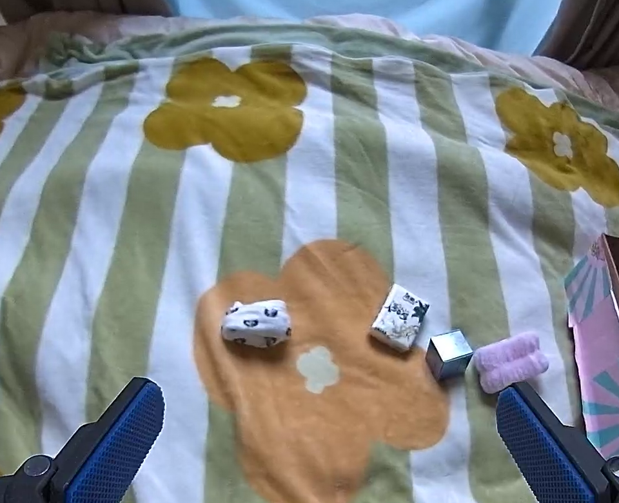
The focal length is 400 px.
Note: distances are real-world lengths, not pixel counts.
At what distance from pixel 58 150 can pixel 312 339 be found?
0.498 metres

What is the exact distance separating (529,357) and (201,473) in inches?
13.89

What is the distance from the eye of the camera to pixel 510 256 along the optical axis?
0.479m

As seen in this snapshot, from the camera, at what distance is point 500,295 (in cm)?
45.0

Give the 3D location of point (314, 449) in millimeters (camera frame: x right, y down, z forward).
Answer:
(3, 188, 346)

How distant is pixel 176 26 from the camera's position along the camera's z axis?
72.7cm

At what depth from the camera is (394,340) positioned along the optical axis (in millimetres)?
405

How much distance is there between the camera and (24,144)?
1.811 ft

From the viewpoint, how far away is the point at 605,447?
0.298 m

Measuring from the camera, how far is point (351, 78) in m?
0.628

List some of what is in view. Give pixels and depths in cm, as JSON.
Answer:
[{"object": "small silver cube", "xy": [449, 353], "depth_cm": 38.0}, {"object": "pink fluffy roll", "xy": [510, 361], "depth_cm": 36.8}, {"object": "white black-printed packet", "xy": [400, 318], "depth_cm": 41.7}, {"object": "striped flower blanket", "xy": [332, 186], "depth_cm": 51.5}]

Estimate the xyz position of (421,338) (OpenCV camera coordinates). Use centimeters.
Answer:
(12.5, 9.7, 42.6)

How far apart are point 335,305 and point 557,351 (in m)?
0.284

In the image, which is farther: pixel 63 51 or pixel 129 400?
pixel 63 51

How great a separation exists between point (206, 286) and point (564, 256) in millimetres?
485

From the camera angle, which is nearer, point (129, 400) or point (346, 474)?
point (129, 400)

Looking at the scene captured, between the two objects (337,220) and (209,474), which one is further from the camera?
(337,220)

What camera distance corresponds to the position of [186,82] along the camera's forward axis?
63.0 centimetres
